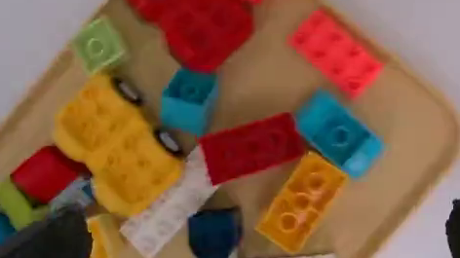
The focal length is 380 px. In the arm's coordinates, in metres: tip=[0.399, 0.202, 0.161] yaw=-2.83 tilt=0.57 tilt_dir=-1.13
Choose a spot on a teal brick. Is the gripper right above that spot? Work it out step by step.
Teal brick: pixel (339, 131)
Going straight down, the gripper lands at: (288, 163)
Offset right in the image ≈ 0.035 m
Offset up in the image ≈ 0.021 m
Image right, in the arm's axes = (cos(yaw), sin(yaw)) = (cos(-2.83), sin(-2.83)) = (-0.952, -0.307)
Image up, in the arm's axes = (-sin(yaw), cos(yaw)) = (0.307, -0.952)
Move = offset right × image right + offset up × image up = 0.035 × (-0.952, -0.307) + 0.021 × (0.307, -0.952) = (-0.027, -0.031) m
New position = tip + move = (0.399, 0.202) + (-0.027, -0.031) = (0.372, 0.171) m
Distance to move = √((-0.027)² + (-0.031)²) = 0.041 m
Lined up (within 0.02 m)? 0.041 ≥ 0.02, so no
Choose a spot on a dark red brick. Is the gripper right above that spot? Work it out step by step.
Dark red brick: pixel (251, 150)
Going straight down, the gripper lands at: (288, 163)
Offset right in the image ≈ -0.023 m
Offset up in the image ≈ 0.009 m
Image right, in the arm's axes = (cos(yaw), sin(yaw)) = (cos(-2.83), sin(-2.83)) = (-0.952, -0.307)
Image up, in the arm's axes = (-sin(yaw), cos(yaw)) = (0.307, -0.952)
Move = offset right × image right + offset up × image up = -0.023 × (-0.952, -0.307) + 0.009 × (0.307, -0.952) = (0.025, -0.002) m
New position = tip + move = (0.399, 0.202) + (0.025, -0.002) = (0.424, 0.200) m
Distance to move = √(0.025² + (-0.002)²) = 0.025 m
Lined up (within 0.02 m)? 0.025 ≥ 0.02, so no
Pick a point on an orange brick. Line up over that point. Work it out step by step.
Orange brick: pixel (303, 201)
Going straight down, the gripper lands at: (288, 163)
Offset right in the image ≈ 0.010 m
Offset up in the image ≈ -0.025 m
Image right, in the arm's axes = (cos(yaw), sin(yaw)) = (cos(-2.83), sin(-2.83)) = (-0.952, -0.307)
Image up, in the arm's axes = (-sin(yaw), cos(yaw)) = (0.307, -0.952)
Move = offset right × image right + offset up × image up = 0.010 × (-0.952, -0.307) + (-0.025) × (0.307, -0.952) = (-0.017, 0.021) m
New position = tip + move = (0.399, 0.202) + (-0.017, 0.021) = (0.382, 0.223) m
Distance to move = √((-0.017)² + 0.021²) = 0.027 m
Lined up before moving (within 0.02 m)? 0.027 ≥ 0.02, so no
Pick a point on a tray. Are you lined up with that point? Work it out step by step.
Tray: pixel (415, 111)
Going straight down, the gripper lands at: (288, 163)
Offset right in the image ≈ 0.092 m
Offset up in the image ≈ 0.035 m
Image right, in the arm's axes = (cos(yaw), sin(yaw)) = (cos(-2.83), sin(-2.83)) = (-0.952, -0.307)
Image up, in the arm's axes = (-sin(yaw), cos(yaw)) = (0.307, -0.952)
Move = offset right × image right + offset up × image up = 0.092 × (-0.952, -0.307) + 0.035 × (0.307, -0.952) = (-0.077, -0.062) m
New position = tip + move = (0.399, 0.202) + (-0.077, -0.062) = (0.322, 0.140) m
Distance to move = √((-0.077)² + (-0.062)²) = 0.099 m
Lined up (within 0.02 m)? 0.099 ≥ 0.02, so no
